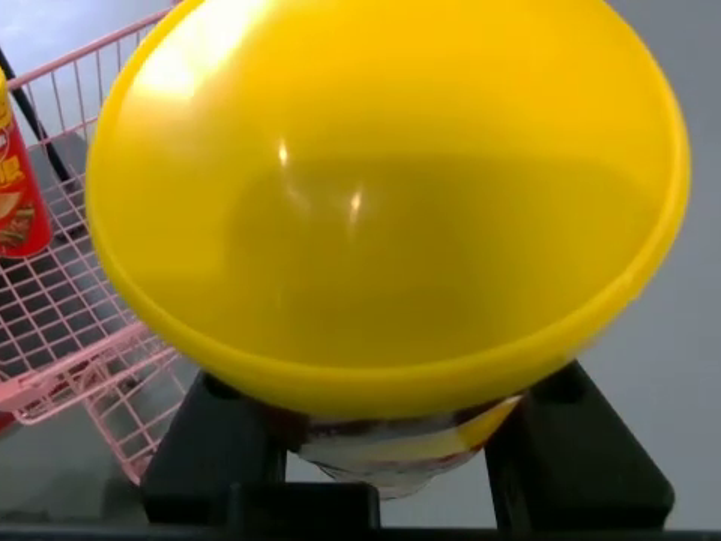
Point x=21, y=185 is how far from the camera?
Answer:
0.462 m.
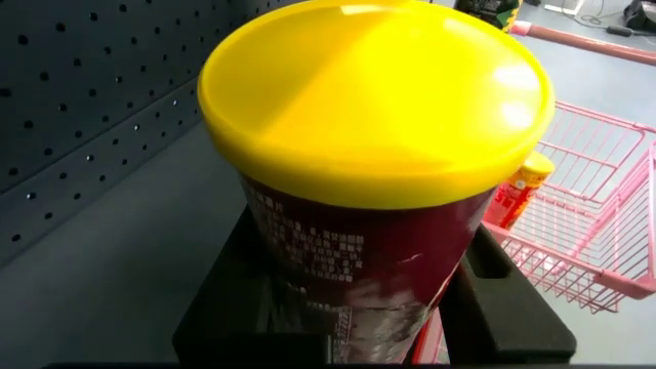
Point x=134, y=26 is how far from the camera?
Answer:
0.274 m.
